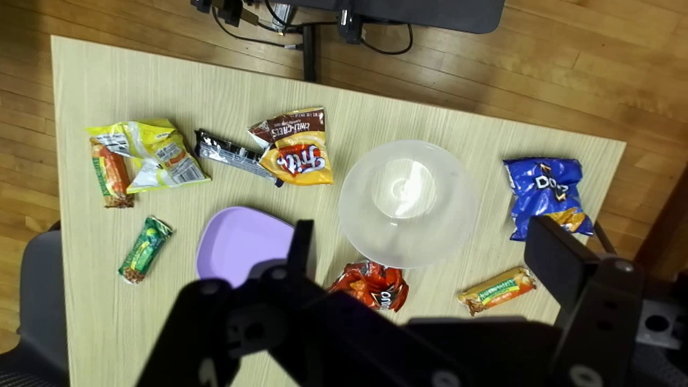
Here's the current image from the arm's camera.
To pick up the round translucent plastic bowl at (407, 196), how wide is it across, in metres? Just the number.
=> 0.229
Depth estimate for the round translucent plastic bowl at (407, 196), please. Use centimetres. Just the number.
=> 65.6
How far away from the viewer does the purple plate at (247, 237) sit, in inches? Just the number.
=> 27.4
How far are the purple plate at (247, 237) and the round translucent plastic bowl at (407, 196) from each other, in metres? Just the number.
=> 0.287
